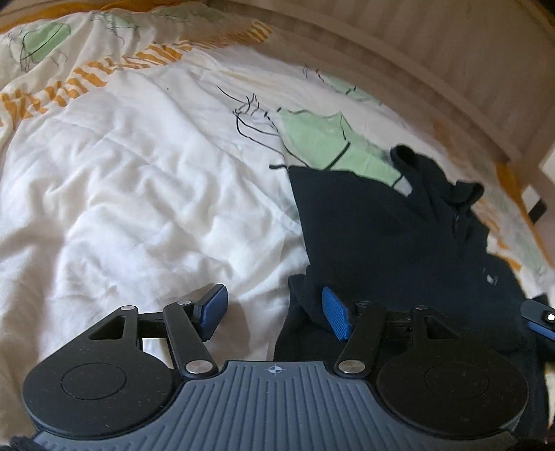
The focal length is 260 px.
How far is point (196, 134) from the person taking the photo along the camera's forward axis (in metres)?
0.239

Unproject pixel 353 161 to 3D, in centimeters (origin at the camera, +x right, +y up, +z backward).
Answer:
(11.3, 9.9, -34.6)

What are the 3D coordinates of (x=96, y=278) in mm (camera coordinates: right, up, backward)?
(-98, -26, -116)

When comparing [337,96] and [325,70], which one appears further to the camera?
[325,70]

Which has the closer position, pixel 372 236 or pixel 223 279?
pixel 223 279

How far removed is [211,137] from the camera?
25.7 cm

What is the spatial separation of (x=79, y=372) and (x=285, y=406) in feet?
0.181

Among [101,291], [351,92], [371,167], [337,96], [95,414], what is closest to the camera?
[95,414]

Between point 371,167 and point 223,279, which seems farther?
point 371,167

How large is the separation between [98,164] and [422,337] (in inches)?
9.41

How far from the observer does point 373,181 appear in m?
0.307

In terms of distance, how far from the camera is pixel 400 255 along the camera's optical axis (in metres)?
0.227

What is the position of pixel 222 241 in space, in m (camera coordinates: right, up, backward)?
(-0.037, -0.008, -0.180)

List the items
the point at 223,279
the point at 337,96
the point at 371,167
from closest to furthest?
the point at 223,279 < the point at 371,167 < the point at 337,96

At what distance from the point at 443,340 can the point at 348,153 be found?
0.326m

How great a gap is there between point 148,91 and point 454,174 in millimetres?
677

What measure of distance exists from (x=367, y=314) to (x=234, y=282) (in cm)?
9.0

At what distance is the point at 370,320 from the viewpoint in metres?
0.085

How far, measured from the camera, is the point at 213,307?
11.0 cm

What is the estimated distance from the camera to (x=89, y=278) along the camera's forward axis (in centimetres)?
11.4

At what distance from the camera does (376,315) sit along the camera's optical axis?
0.289 ft

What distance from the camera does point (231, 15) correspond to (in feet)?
2.652

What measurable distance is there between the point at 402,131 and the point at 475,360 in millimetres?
604
